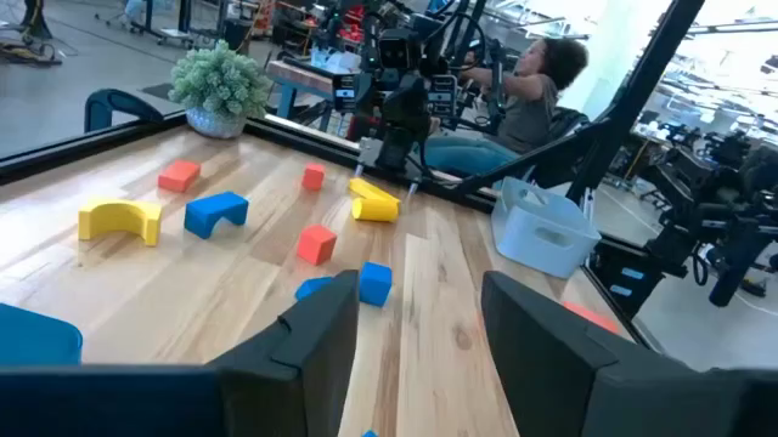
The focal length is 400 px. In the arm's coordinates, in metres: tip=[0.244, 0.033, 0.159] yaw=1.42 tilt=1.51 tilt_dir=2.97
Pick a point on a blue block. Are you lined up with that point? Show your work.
Blue block: at (225, 205)
Where the gripper would land if lowered vertically: below the image
Gap right in the image ≈ -0.153 m
Gap up in the image ≈ 0.296 m
Image right, in the arm's axes = (cos(yaw), sin(yaw)) = (cos(1.42), sin(1.42)) = (0.150, 0.989)
Image up, in the arm's axes = (-sin(yaw), cos(yaw)) = (-0.989, 0.150)
Move = gap right × image right + gap up × image up = -0.153 × (0.150, 0.989) + 0.296 × (-0.989, 0.150) = (-0.316, -0.107) m
Target = tip + move = (0.244, 0.033) + (-0.316, -0.107) = (-0.072, -0.074) m
Distance to move = √((-0.316)² + (-0.107)²) = 0.334 m
Lined up (within 0.02 m)? 0.334 ≥ 0.02, so no
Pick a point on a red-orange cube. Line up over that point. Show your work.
Red-orange cube: at (317, 237)
Where the gripper would land if lowered vertically: below the image
Gap right in the image ≈ -0.050 m
Gap up in the image ≈ 0.291 m
Image right, in the arm's axes = (cos(yaw), sin(yaw)) = (cos(1.42), sin(1.42)) = (0.150, 0.989)
Image up, in the arm's axes = (-sin(yaw), cos(yaw)) = (-0.989, 0.150)
Move = gap right × image right + gap up × image up = -0.050 × (0.150, 0.989) + 0.291 × (-0.989, 0.150) = (-0.295, -0.006) m
Target = tip + move = (0.244, 0.033) + (-0.295, -0.006) = (-0.051, 0.027) m
Distance to move = √((-0.295)² + (-0.006)²) = 0.295 m
Lined up before moving (within 0.02 m)? 0.295 ≥ 0.02, so no
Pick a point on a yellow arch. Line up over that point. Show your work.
Yellow arch: at (106, 214)
Where the gripper would land if lowered vertically: below the image
Gap right in the image ≈ -0.238 m
Gap up in the image ≈ 0.236 m
Image right, in the arm's axes = (cos(yaw), sin(yaw)) = (cos(1.42), sin(1.42)) = (0.150, 0.989)
Image up, in the arm's axes = (-sin(yaw), cos(yaw)) = (-0.989, 0.150)
Move = gap right × image right + gap up × image up = -0.238 × (0.150, 0.989) + 0.236 × (-0.989, 0.150) = (-0.269, -0.200) m
Target = tip + move = (0.244, 0.033) + (-0.269, -0.200) = (-0.025, -0.167) m
Distance to move = √((-0.269)² + (-0.200)²) = 0.335 m
Lined up before moving (within 0.02 m)? 0.335 ≥ 0.02, so no
